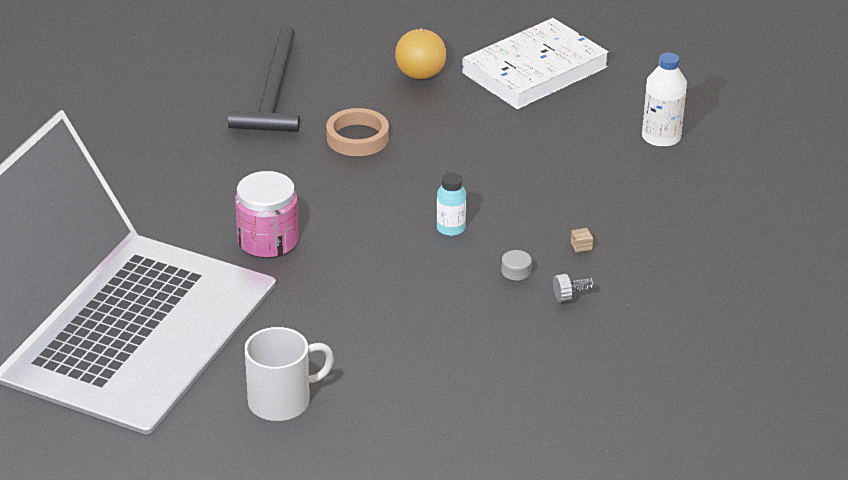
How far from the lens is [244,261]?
2866 millimetres

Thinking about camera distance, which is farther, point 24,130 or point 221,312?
point 24,130

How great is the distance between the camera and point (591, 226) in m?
2.941

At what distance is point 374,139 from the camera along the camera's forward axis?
3070mm

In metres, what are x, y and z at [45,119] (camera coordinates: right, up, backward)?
(-0.598, 0.191, -3.146)

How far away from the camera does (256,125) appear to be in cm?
311.5

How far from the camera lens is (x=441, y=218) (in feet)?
9.542

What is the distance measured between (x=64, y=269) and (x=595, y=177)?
32.28 inches

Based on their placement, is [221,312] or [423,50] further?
[423,50]

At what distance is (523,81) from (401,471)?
881 mm

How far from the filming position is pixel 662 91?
304.7 cm

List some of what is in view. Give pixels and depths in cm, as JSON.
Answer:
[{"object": "hammer", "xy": [270, 94], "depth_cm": 316.4}, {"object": "jar", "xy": [266, 214], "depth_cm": 282.2}]

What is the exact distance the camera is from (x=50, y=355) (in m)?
2.679

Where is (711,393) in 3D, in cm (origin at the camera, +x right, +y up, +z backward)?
(38.3, -20.5, -265.3)

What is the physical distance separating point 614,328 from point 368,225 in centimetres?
41.6

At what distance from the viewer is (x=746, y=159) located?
3081 mm

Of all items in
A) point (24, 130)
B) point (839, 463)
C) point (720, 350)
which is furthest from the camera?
point (24, 130)

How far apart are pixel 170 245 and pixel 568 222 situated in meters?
0.586
